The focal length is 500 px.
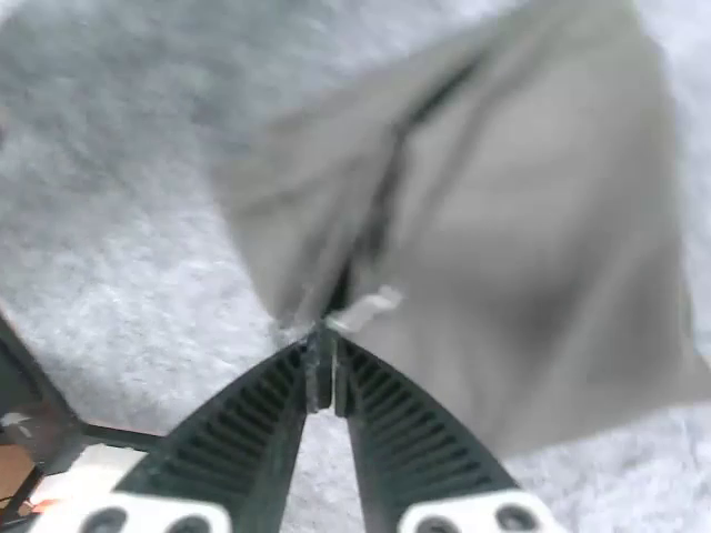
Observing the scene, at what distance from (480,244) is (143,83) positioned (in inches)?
5.34

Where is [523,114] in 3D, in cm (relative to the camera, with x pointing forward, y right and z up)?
(17.6, 5.5, 5.3)

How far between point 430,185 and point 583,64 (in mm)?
64

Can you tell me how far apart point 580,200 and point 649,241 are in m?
0.03

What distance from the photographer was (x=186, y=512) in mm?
72

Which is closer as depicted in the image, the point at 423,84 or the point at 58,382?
the point at 423,84

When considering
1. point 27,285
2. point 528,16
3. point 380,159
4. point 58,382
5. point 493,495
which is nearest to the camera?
point 493,495

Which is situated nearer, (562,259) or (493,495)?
(493,495)

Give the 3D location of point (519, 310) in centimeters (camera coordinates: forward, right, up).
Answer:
(20.4, 6.2, -1.8)

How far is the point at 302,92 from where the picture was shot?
6.89 inches

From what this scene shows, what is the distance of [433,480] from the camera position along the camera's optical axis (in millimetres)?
85

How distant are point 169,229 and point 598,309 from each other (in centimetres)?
17.6

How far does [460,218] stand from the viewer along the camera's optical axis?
0.641 ft

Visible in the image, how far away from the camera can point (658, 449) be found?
0.25 metres

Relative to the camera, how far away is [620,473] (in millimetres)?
259

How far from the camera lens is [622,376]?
21.8 cm

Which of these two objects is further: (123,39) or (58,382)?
(58,382)

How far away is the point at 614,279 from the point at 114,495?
0.19 meters

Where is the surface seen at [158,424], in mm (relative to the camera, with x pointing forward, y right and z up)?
(252, -104, -79)

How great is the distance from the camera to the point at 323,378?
0.12 m

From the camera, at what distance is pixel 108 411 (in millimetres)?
249

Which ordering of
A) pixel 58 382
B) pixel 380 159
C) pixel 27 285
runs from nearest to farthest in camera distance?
pixel 380 159, pixel 27 285, pixel 58 382
